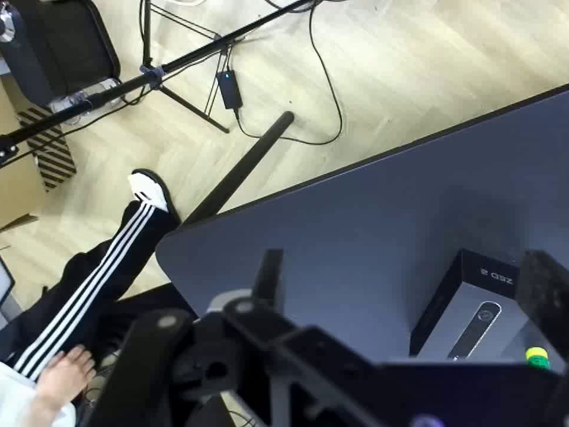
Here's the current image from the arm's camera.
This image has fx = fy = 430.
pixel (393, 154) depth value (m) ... 0.571
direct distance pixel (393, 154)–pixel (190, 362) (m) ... 0.506
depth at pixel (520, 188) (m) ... 0.537
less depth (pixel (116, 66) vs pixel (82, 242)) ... pixel (116, 66)
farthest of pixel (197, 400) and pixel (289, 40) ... pixel (289, 40)
